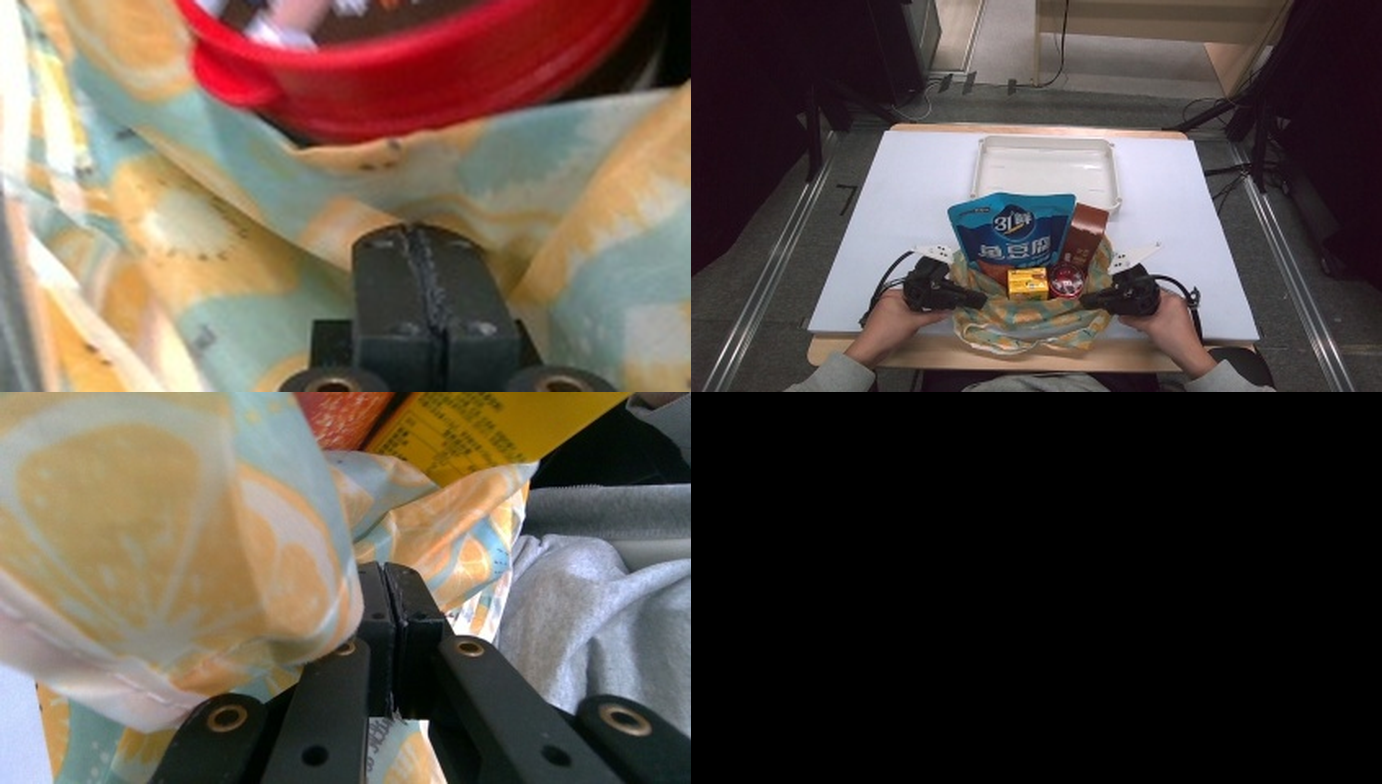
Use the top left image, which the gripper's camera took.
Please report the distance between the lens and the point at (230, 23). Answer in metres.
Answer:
0.081 metres
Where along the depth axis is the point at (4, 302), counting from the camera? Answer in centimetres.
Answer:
21.0 centimetres
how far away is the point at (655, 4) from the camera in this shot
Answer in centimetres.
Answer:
8.4 centimetres
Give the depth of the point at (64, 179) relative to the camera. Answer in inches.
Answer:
7.1 inches
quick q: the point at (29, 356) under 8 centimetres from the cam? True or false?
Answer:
false
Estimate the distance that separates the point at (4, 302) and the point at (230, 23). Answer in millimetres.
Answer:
166 millimetres
